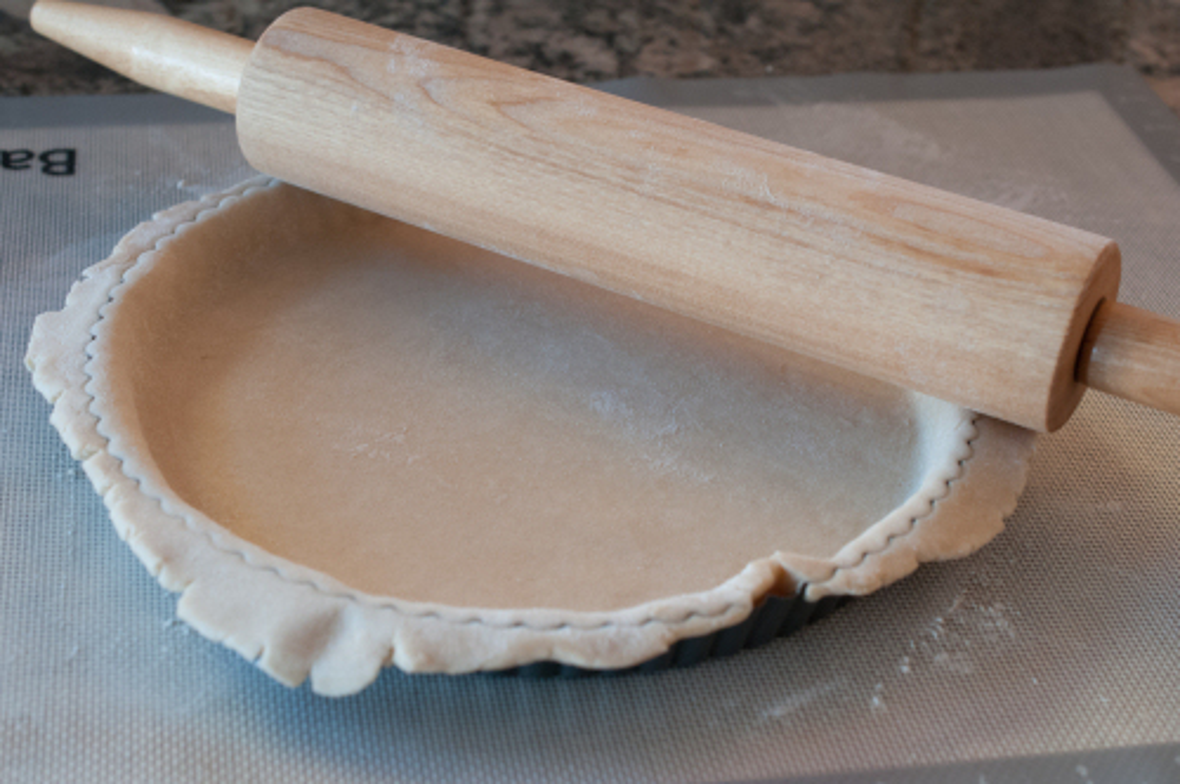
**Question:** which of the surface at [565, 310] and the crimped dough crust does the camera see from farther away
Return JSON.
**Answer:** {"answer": "surface at [565, 310]"}

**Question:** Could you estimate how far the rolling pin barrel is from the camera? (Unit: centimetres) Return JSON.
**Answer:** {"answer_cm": 51.7}

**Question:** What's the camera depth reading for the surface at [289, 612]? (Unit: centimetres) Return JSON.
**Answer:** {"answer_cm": 44.9}

